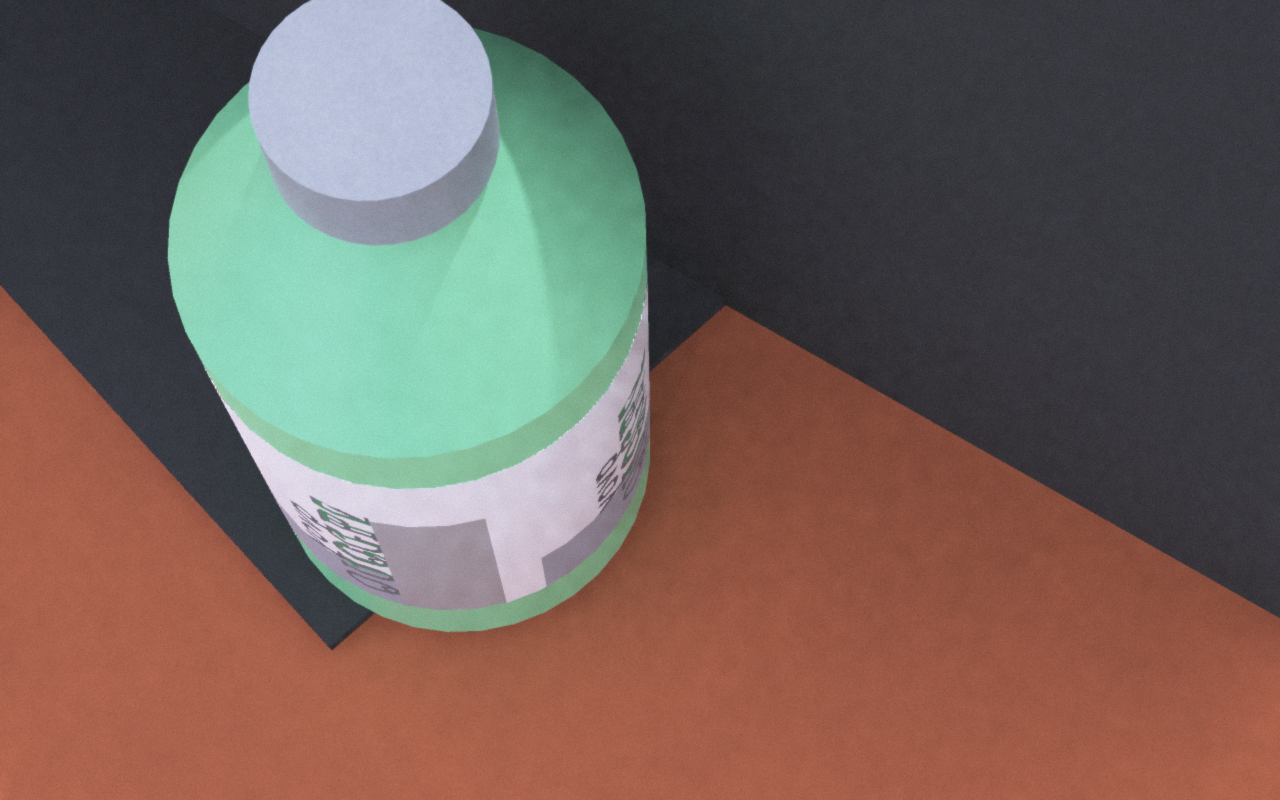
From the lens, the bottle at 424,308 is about 28.5 centimeters away.
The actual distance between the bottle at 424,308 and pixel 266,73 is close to 3.7 centimeters.
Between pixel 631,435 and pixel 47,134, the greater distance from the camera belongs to pixel 47,134.
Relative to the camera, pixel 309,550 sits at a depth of 37.7 centimeters.
